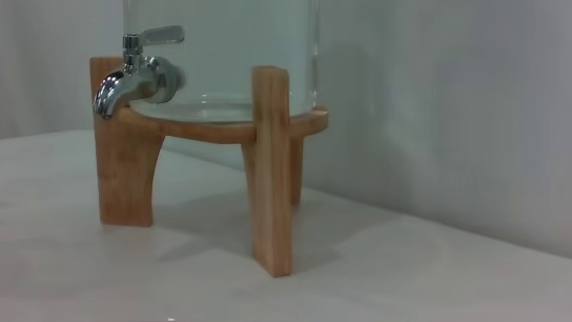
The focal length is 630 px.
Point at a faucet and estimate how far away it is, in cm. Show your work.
Location: (137, 73)
Endpoints: (131, 34), (144, 100)
Size in the image = √((144 − 131)² + (100 − 34)²) = 67 px
Real size ≈ 4.6 cm
Depth = focal length × real size ÷ size in the image = 630 × 4.6 ÷ 67 = 43.3 cm
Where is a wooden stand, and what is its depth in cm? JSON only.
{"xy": [270, 168], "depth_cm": 42.7}
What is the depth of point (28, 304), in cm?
40.1
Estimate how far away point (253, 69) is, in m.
0.43
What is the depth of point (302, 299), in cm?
41.0
